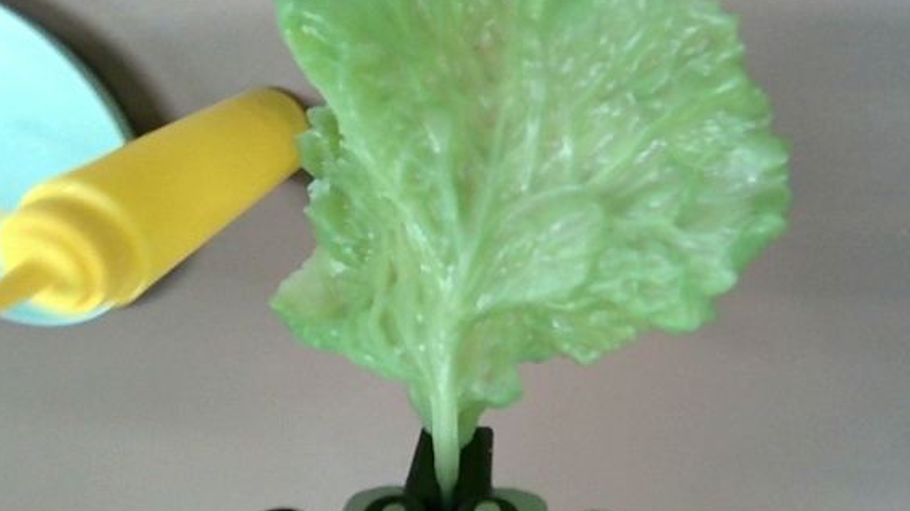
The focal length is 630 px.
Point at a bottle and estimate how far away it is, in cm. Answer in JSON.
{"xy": [94, 234], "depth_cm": 19.3}
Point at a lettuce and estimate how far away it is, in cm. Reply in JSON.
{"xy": [546, 158], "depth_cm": 12.1}
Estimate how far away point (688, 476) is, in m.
0.38
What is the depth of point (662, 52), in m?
0.12
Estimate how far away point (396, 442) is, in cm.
41.0
